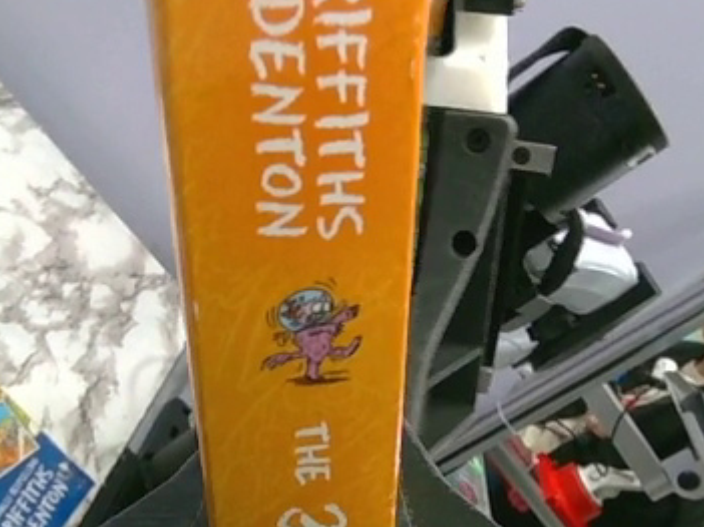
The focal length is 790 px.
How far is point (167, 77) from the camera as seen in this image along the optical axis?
6.3 centimetres

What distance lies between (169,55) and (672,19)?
0.762 metres

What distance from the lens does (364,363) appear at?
0.254 feet

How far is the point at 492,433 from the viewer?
0.848m

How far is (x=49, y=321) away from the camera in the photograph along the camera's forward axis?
0.615 m

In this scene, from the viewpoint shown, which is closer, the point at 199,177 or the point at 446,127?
the point at 199,177

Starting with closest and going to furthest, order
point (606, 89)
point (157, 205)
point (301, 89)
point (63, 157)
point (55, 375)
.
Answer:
point (301, 89) → point (606, 89) → point (55, 375) → point (63, 157) → point (157, 205)

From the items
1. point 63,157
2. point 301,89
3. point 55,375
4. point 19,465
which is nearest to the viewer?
point 301,89

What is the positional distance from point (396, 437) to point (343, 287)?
2.0cm

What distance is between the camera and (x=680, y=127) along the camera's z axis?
76.6 centimetres

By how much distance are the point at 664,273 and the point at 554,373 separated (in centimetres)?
15.5

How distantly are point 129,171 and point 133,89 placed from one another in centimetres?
8.4

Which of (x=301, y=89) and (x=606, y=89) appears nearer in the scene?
(x=301, y=89)

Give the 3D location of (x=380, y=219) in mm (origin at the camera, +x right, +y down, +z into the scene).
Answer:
(2, -4, 71)

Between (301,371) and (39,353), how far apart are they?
22.05 inches

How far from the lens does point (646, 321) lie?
79.7 cm

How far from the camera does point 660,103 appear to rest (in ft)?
2.489

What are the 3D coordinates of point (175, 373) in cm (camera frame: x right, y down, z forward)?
(-16.3, 10.2, 71.9)

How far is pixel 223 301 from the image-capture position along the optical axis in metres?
0.072

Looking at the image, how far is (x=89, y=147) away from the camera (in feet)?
2.666

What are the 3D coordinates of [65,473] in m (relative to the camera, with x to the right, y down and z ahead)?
(-0.183, 0.135, 0.491)

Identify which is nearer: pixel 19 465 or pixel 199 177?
pixel 199 177

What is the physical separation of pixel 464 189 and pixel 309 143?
178 millimetres
